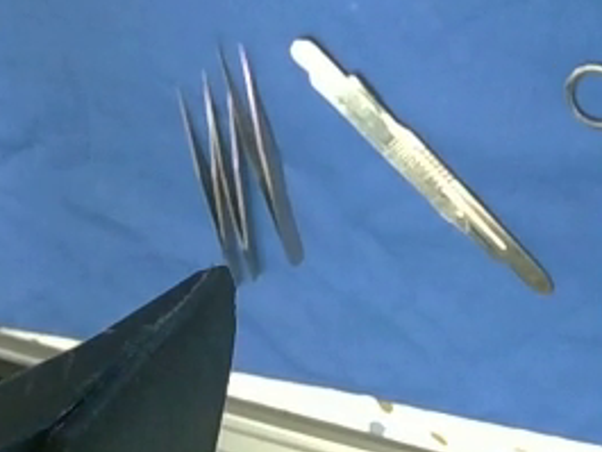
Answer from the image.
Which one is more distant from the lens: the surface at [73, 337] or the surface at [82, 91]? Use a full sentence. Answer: Of the two, the surface at [73, 337] and the surface at [82, 91], the farther is the surface at [73, 337].
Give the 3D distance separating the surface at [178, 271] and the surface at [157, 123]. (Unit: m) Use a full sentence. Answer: As the crow flies, the surface at [178, 271] to the surface at [157, 123] is 0.105 m.
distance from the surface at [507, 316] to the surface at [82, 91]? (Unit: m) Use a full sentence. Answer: The distance of the surface at [507, 316] from the surface at [82, 91] is about 0.256 m.
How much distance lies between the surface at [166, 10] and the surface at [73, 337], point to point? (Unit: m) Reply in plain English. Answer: Straight-line distance, the surface at [166, 10] to the surface at [73, 337]: 0.311 m.
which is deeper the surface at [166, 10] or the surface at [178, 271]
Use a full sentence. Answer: Of the two, the surface at [166, 10] and the surface at [178, 271], the farther is the surface at [178, 271].
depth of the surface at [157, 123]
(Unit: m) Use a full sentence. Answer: In camera coordinates, the surface at [157, 123] has a depth of 0.480 m.
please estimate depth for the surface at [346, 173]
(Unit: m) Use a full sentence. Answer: The surface at [346, 173] has a depth from the camera of 0.429 m.
